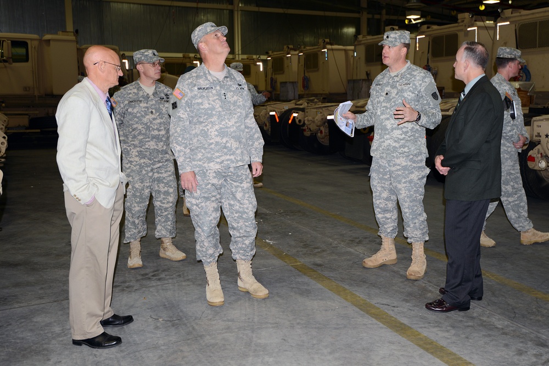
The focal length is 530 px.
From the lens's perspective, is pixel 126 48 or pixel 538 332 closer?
pixel 538 332

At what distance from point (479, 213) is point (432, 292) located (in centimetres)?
78

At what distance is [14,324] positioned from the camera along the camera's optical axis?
11.3ft

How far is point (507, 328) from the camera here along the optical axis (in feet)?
10.8

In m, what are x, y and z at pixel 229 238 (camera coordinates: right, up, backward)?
(-0.47, -0.58, -5.58)

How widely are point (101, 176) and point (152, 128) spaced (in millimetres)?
1677

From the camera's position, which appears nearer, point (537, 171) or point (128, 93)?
point (128, 93)

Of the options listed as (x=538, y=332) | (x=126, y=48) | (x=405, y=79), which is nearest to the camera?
(x=538, y=332)

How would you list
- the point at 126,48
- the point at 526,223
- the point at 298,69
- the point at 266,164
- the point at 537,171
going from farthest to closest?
1. the point at 126,48
2. the point at 298,69
3. the point at 266,164
4. the point at 537,171
5. the point at 526,223

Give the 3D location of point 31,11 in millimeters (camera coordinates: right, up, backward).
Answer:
(-9995, 7070, -22000)

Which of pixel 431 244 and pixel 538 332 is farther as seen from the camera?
pixel 431 244

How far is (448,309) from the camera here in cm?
353

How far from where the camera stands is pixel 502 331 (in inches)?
128

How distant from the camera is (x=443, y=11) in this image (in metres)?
28.1

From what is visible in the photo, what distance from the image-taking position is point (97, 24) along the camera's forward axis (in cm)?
2327

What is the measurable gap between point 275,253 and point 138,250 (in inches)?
48.9

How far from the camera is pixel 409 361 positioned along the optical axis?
2.88m

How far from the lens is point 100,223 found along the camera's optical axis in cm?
299

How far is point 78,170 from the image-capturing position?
2.82 m

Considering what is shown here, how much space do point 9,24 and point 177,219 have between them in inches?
754

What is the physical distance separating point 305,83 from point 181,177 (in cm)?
1228

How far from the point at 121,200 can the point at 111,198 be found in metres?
0.20

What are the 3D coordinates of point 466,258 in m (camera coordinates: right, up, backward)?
(1.25, -0.49, -3.47)
